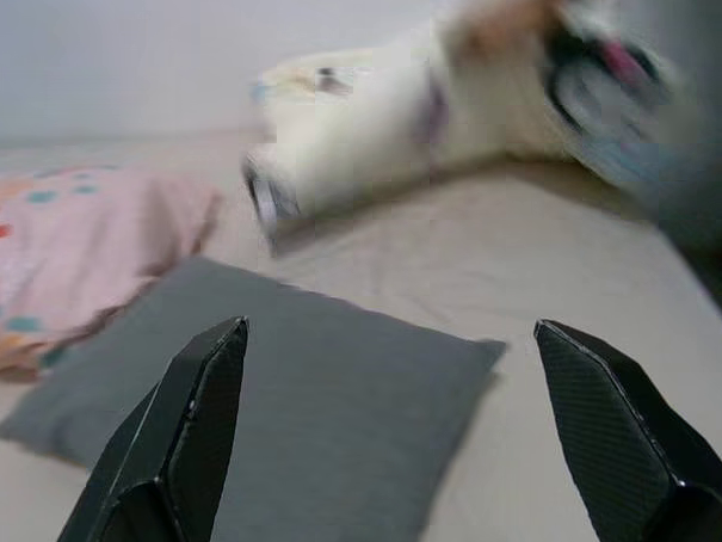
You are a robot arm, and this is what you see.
the point at [320, 395] distance to camera: 40.3 centimeters.
the point at [270, 201] camera range: 65.4 centimeters.
lens-to-point at [448, 389] distance: 42.7 centimeters.
the point at [469, 151] depth value: 83.8 centimeters.
sensor-to-point at [198, 357] distance: 8.9 centimeters.
the point at [265, 202] depth: 65.6 centimeters.
distance from camera to the point at [571, 176]: 83.3 centimeters.
